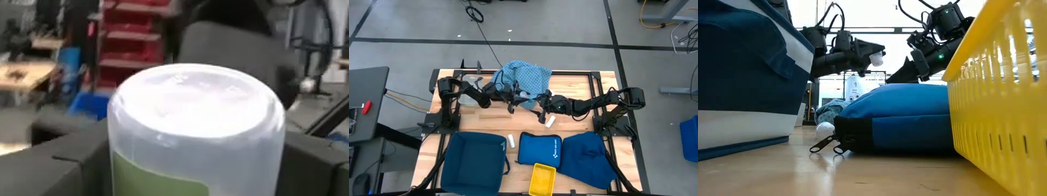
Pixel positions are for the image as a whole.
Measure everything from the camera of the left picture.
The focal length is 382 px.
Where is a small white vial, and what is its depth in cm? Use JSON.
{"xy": [194, 141], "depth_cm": 7.5}
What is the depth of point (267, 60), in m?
0.18
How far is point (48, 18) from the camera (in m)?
4.07
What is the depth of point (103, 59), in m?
3.84
